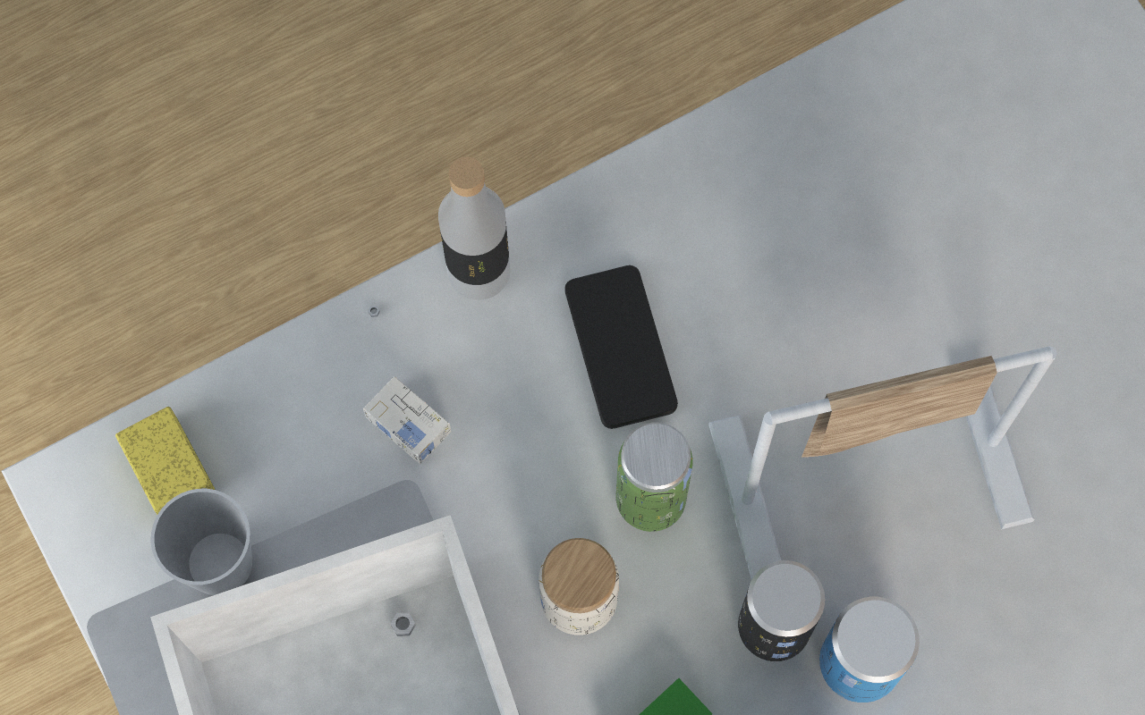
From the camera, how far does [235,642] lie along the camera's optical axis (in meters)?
1.871

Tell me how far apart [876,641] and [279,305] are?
116.6 cm

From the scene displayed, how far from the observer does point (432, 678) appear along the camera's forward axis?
189.1 cm

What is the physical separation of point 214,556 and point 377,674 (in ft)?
0.611

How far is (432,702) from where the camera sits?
1.884 meters

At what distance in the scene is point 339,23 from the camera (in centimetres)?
285.1

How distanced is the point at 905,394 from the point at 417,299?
52.7 centimetres

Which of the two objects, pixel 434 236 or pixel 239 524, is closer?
pixel 239 524

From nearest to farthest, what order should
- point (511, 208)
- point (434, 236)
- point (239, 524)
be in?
1. point (239, 524)
2. point (511, 208)
3. point (434, 236)

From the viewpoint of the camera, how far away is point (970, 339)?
199.6 centimetres

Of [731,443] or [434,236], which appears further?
[434,236]

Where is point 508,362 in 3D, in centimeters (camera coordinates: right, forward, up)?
(-6.0, 199.1, -0.5)

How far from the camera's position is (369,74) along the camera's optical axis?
282.6 centimetres

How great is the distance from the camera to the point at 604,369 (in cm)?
197.9

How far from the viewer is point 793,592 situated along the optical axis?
1.794m

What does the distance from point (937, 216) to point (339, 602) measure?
2.231 ft

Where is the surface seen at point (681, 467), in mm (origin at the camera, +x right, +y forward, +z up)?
(93, 1805, -94)
